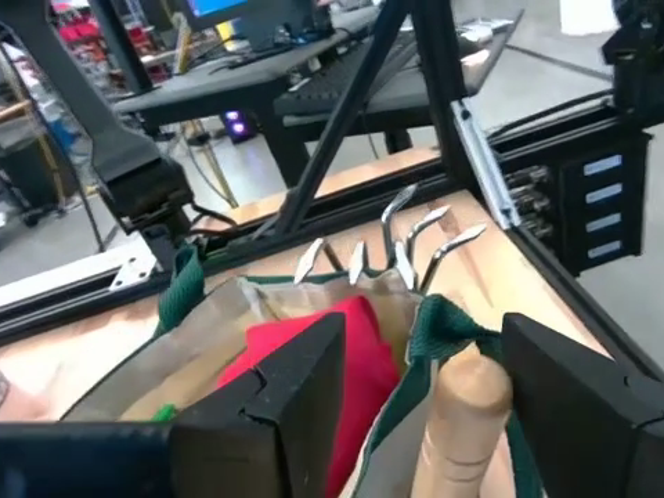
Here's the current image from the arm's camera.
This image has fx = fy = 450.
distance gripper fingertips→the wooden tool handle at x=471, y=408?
About 0.9 inches from the wooden tool handle at x=471, y=408.
